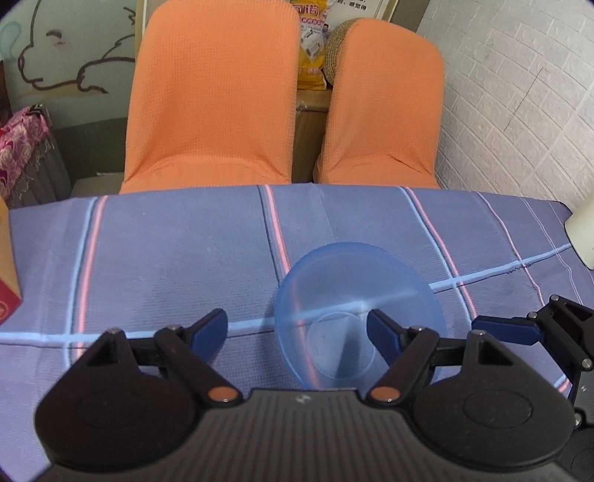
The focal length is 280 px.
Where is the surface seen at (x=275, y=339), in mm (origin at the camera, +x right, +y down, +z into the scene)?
(-19, 57, 161)

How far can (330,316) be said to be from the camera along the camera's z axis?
0.561 ft

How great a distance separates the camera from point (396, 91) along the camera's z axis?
623mm

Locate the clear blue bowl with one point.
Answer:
[356,297]

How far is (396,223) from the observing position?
249 millimetres

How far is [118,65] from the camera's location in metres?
0.71

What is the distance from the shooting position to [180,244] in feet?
0.60

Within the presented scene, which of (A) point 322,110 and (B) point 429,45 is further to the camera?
(A) point 322,110

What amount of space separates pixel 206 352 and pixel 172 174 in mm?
536

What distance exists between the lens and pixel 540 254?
0.30 meters

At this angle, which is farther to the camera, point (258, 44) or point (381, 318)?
point (258, 44)

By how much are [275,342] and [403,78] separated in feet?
2.40

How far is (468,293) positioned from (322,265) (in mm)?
148

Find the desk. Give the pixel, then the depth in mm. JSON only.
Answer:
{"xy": [167, 252], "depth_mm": 176}

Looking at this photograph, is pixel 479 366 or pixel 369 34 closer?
pixel 479 366

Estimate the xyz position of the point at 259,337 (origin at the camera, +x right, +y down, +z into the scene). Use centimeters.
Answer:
(-2.8, 5.5, 16.0)

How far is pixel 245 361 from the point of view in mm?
149

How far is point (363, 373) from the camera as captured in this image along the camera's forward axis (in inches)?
6.10

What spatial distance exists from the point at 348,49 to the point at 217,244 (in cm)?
59.3
